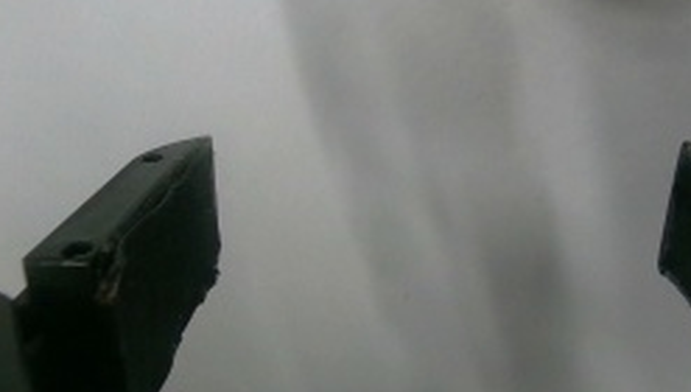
<question>Give the depth of the spot at (647,326) relative to the camera. Answer in metres. Just the number.</question>
<answer>0.163</answer>
<question>The spot at (40,77) is how far from the camera? Answer in metres. Just the number.</question>
<answer>0.150</answer>
<question>The spot at (446,37) is how far from the camera? Answer in metres. Just the number.</question>
<answer>0.137</answer>
<question>How much is the distance from the spot at (264,387) to the spot at (40,77)? Answer in metres. Just the number.</question>
<answer>0.104</answer>
<question>Tell me whether the spot at (488,281) is closer to the camera than the spot at (482,29). Answer yes or no.</question>
<answer>No</answer>
<question>Length of the straight line joining the spot at (488,281) and the spot at (647,326)? Answer in metres. Just the number.</question>
<answer>0.046</answer>
